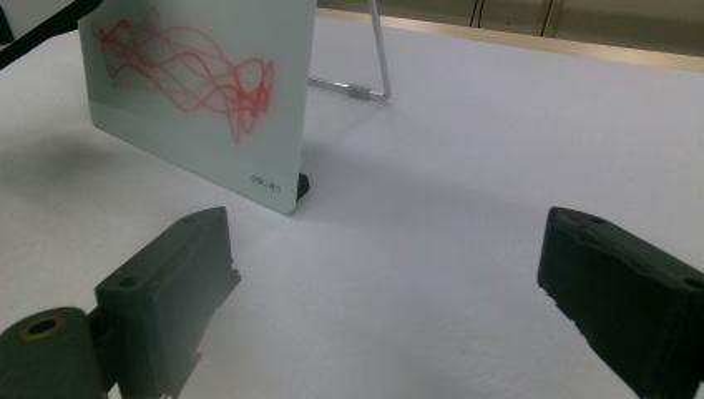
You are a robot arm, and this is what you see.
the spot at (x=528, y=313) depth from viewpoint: 152 mm
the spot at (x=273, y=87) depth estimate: 183 mm
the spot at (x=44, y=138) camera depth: 282 mm
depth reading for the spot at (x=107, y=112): 273 mm
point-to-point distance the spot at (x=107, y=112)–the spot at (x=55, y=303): 163 mm
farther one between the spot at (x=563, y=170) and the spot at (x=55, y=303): the spot at (x=563, y=170)
